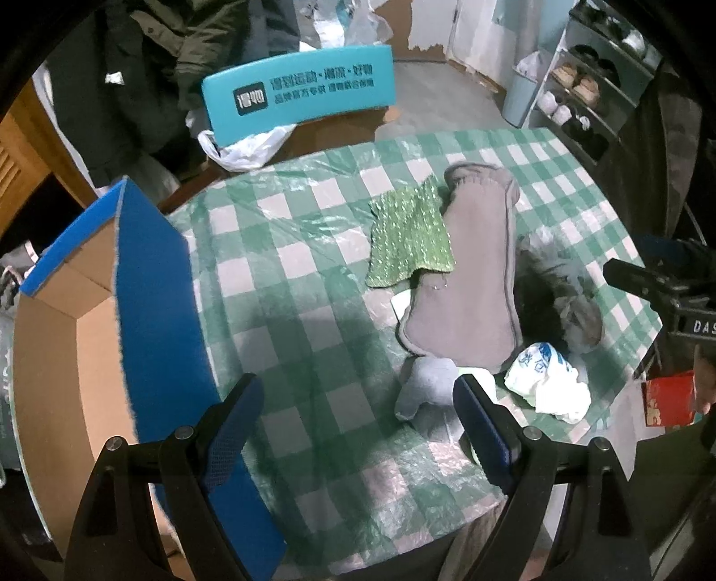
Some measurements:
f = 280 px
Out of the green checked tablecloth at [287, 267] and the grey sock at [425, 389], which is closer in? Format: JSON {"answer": "grey sock"}
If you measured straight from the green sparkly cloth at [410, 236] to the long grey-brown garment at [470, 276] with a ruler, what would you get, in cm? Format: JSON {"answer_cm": 6.1}
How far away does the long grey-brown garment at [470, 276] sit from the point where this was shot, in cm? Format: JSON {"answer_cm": 20.9}
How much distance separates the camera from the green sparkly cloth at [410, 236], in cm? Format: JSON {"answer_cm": 22.3}
